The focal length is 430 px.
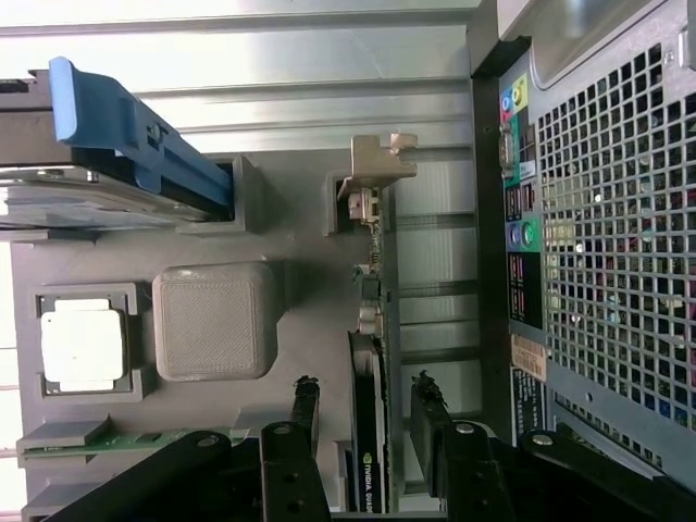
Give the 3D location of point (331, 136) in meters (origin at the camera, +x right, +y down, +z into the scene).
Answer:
(-0.009, -0.075, 0.249)

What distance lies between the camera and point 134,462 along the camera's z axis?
0.794ft

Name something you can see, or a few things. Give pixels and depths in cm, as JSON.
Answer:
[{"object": "gpu", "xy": [371, 325], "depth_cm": 17.5}]

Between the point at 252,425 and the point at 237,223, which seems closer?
the point at 237,223

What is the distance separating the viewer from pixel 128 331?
23.2 cm

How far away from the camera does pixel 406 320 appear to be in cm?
25.4

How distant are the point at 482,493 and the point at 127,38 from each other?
0.933 feet

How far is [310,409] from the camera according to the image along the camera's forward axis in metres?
0.123

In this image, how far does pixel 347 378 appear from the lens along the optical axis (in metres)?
0.249

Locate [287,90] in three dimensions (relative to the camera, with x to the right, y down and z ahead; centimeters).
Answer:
(-3.4, -10.2, 24.7)

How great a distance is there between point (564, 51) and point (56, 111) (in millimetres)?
179

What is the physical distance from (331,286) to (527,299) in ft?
0.345

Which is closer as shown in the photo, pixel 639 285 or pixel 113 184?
pixel 113 184

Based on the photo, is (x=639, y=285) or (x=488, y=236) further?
(x=488, y=236)

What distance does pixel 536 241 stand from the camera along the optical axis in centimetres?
20.1

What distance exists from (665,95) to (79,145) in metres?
0.151

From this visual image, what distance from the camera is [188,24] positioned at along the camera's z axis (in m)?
0.245

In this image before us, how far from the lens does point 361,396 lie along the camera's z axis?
0.172 metres
